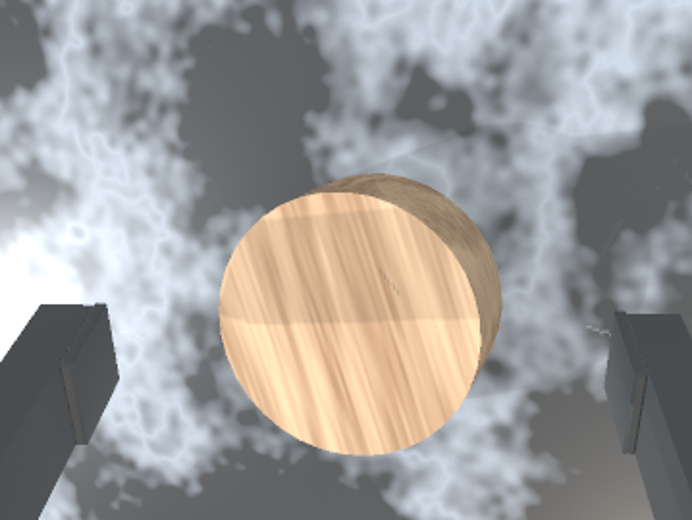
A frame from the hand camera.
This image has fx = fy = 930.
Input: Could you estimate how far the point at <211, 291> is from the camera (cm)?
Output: 21.0 centimeters
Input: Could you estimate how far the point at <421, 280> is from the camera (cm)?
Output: 16.9 centimeters
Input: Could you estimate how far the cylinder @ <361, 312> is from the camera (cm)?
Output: 17.4 centimeters
